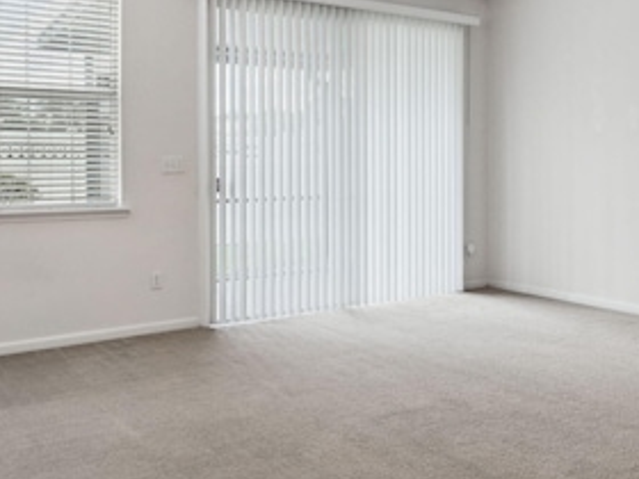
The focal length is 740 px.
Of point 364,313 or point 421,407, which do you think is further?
point 364,313

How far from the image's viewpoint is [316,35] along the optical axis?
5.83 metres

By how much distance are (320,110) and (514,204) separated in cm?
218

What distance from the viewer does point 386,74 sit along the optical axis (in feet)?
20.6

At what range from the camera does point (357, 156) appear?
6.14 metres

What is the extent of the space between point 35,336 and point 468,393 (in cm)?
279

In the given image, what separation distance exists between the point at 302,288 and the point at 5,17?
287 cm

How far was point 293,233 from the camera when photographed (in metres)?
5.80

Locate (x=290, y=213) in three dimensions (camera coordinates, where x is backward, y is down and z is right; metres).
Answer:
(-5.77, -0.21, -0.22)

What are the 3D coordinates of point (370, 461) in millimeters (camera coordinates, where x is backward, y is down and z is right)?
(-3044, 887, 210)

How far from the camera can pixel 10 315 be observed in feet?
15.7

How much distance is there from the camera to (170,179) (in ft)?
17.4

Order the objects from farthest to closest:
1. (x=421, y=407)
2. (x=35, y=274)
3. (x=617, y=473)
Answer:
(x=35, y=274), (x=421, y=407), (x=617, y=473)

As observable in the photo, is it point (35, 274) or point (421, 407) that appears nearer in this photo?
point (421, 407)

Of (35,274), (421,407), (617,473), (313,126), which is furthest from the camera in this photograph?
(313,126)

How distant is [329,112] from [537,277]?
246 cm

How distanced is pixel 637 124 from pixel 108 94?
402 cm

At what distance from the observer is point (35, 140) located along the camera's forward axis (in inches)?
190

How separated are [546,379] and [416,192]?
2738 millimetres

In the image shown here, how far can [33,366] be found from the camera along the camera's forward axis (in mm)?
4518

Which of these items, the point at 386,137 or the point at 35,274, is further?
the point at 386,137

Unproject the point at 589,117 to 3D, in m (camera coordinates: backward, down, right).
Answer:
(-6.09, -1.03, 2.27)

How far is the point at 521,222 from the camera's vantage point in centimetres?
680
